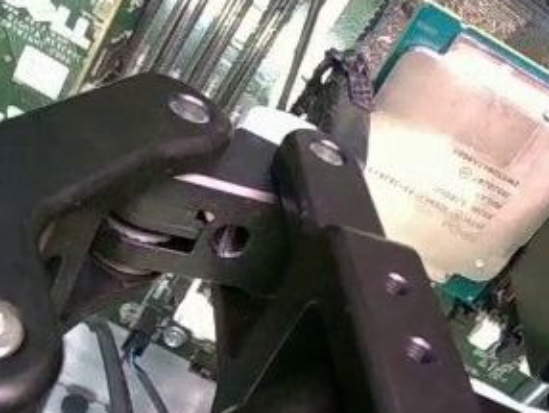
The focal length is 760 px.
Looking at this photo, is the surface at column 166, row 358 or the surface at column 413, row 367 farther from where the picture was taken? Answer: The surface at column 166, row 358.
Looking at this photo, is the surface at column 521, row 12 or the surface at column 404, row 235 farther from where the picture was taken? Answer: The surface at column 521, row 12.
Looking at this photo, is the surface at column 505, row 60 or the surface at column 285, row 10 farther from where the picture was taken? Answer: The surface at column 285, row 10.
